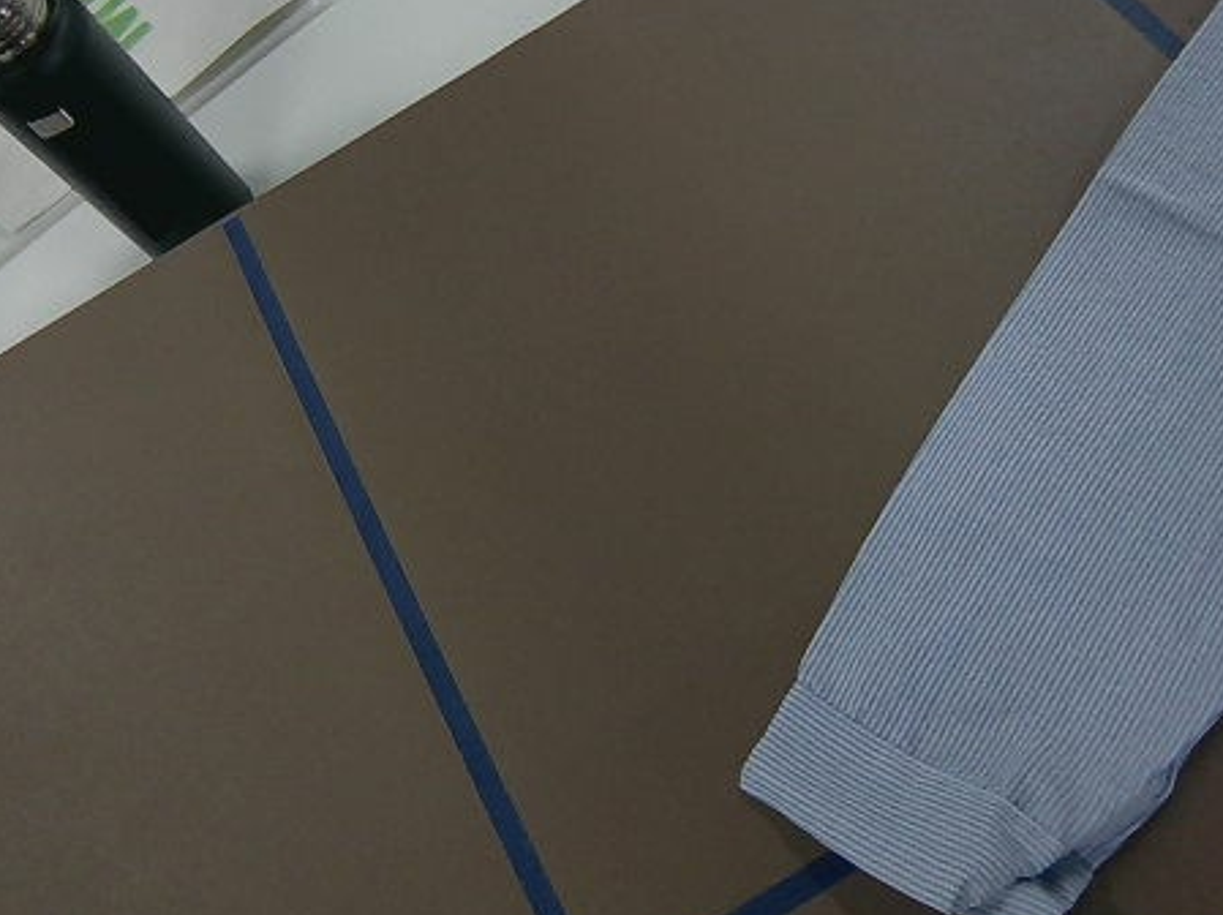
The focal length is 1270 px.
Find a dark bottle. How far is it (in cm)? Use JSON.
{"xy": [34, 55], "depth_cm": 61.6}
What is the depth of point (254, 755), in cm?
51.0
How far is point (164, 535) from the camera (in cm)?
56.5
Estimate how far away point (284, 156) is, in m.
0.790
